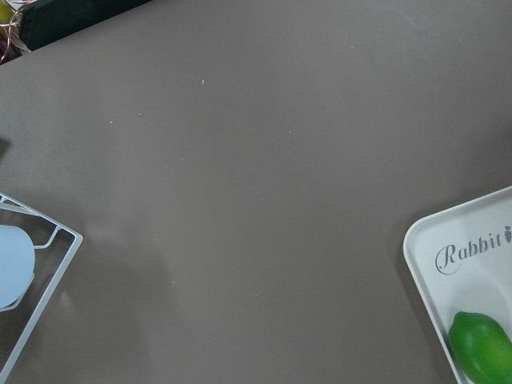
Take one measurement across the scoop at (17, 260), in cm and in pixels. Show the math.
True size ≈ 6.4 cm
Edges: (17, 227), (17, 299)
Apparent size = 299 - 227 = 72 px
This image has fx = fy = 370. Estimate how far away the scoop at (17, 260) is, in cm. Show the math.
Depth = focal length · true size / apparent size = 370 · 6.4 / 72 = 32.9 cm
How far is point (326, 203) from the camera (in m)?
0.41
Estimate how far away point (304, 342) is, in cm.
38.3
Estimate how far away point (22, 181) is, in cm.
44.1
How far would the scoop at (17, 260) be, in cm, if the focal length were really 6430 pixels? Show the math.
Depth = focal length · true size / apparent size = 6430 · 6.4 / 72 = 571.6 cm
